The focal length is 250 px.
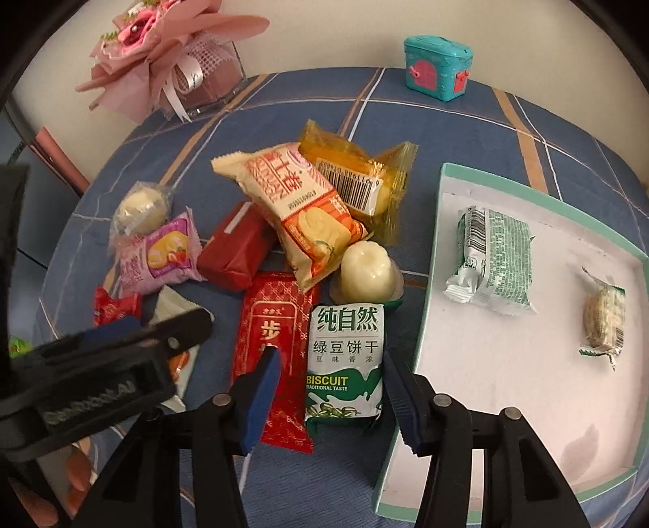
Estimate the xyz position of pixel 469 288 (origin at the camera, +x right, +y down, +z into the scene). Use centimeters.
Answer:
(8.3, 0.1, 13.1)

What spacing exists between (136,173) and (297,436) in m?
0.44

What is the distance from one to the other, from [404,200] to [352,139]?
9.2 centimetres

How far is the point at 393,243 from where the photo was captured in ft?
0.55

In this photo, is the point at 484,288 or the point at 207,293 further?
the point at 207,293

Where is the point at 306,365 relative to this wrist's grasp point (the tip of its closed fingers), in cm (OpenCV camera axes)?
(-1.4, 0.9, 0.8)

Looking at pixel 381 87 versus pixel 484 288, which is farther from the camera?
pixel 381 87

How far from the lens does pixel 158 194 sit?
0.616 ft

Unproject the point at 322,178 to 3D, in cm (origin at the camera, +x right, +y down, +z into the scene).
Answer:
(-0.4, -6.5, 14.2)

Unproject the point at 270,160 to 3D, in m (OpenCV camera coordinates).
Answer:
(-0.034, -0.072, 0.128)

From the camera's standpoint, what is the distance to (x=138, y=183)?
0.590 ft

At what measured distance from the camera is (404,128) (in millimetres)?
212

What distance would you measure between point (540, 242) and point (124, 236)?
1.206 feet

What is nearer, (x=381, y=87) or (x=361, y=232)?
(x=361, y=232)

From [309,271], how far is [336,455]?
0.11m

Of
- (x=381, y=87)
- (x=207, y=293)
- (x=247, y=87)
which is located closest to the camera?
(x=207, y=293)

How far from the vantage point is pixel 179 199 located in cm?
22.8

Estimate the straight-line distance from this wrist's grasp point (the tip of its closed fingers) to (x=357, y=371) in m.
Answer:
0.02

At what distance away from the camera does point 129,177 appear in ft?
0.94

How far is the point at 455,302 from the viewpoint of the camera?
0.14m

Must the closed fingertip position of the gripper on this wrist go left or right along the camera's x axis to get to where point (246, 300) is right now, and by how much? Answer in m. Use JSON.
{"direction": "left", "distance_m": 0.056}

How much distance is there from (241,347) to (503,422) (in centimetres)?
14.4

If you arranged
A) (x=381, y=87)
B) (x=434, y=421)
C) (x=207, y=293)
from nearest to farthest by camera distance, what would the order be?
(x=434, y=421)
(x=207, y=293)
(x=381, y=87)

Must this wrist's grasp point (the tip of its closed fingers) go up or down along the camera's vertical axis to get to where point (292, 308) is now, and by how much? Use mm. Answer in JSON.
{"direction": "up", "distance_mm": 23}

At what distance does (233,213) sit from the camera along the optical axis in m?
0.17

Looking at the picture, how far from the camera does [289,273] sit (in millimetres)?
170

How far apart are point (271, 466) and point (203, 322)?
0.10 meters
